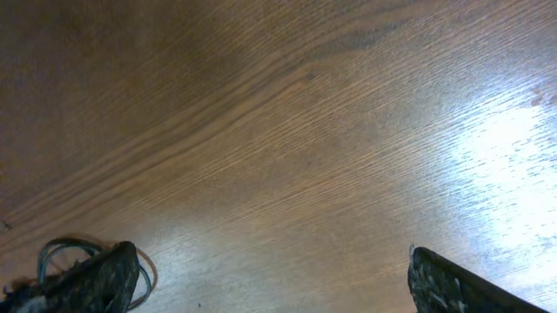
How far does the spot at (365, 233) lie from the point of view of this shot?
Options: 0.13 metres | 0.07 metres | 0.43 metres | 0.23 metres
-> 0.23 metres
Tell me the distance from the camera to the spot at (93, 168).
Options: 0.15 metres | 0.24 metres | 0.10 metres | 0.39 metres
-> 0.24 metres
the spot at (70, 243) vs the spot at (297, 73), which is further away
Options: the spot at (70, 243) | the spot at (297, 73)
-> the spot at (70, 243)
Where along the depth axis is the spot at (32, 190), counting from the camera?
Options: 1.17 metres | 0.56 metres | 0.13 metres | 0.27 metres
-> 0.27 metres
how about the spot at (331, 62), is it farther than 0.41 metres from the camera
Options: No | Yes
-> No
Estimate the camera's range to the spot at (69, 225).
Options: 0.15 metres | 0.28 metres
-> 0.28 metres
